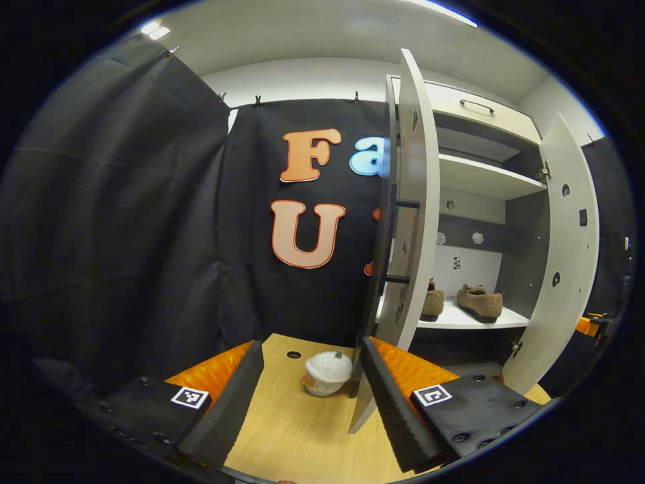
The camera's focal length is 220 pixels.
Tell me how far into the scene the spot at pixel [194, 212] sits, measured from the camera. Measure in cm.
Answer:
approximately 81.2 centimetres
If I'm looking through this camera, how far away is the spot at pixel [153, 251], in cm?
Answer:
approximately 60.8 centimetres
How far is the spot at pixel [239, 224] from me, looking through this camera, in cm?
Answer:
approximately 99.6 centimetres
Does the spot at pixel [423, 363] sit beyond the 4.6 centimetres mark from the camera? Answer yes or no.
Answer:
yes
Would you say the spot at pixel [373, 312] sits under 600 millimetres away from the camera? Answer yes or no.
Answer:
yes
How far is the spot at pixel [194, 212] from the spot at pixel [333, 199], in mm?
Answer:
approximately 626 millimetres
